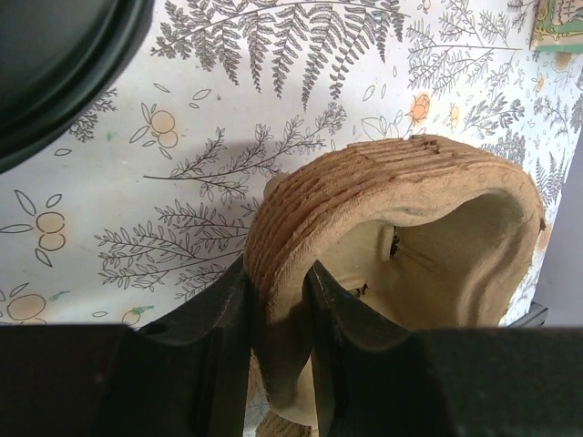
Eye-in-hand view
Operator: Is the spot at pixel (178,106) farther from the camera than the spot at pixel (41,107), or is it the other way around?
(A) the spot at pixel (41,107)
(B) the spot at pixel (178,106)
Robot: (B)
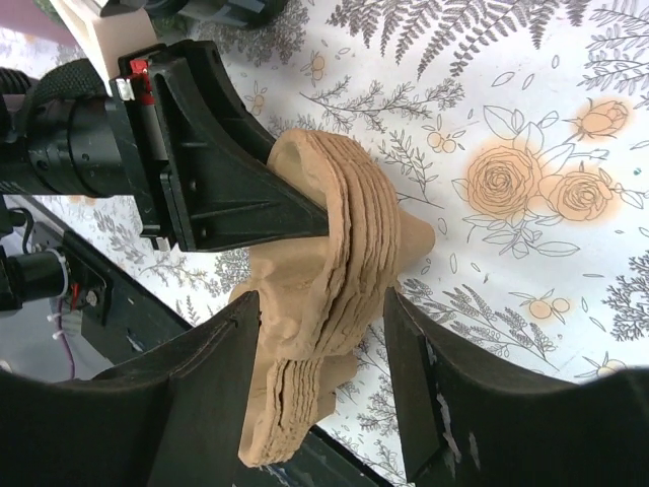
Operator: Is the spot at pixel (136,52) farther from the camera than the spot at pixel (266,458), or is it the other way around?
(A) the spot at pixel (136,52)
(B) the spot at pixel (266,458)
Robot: (B)
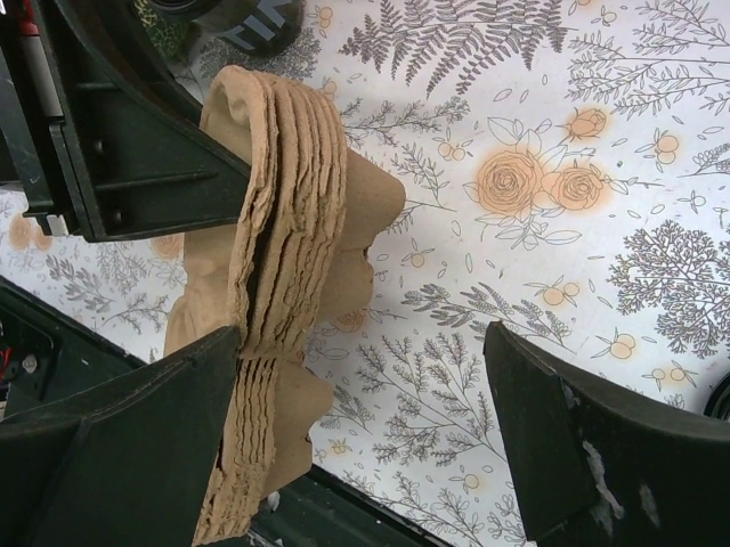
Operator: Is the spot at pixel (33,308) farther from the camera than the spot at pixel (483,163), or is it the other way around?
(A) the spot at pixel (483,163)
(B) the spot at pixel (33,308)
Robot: (B)
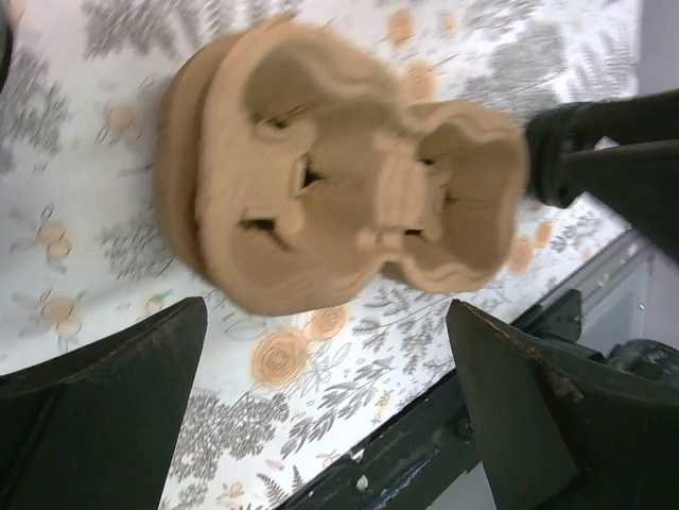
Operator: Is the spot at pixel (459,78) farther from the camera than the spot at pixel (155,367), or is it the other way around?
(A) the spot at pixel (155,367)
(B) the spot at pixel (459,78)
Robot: (B)
